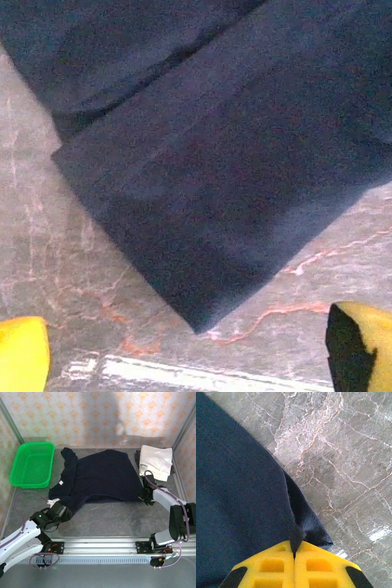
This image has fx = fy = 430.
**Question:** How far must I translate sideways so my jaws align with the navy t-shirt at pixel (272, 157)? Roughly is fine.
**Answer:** right: 0.03 m

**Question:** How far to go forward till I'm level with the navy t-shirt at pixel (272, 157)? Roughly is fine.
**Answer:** roughly 0.08 m

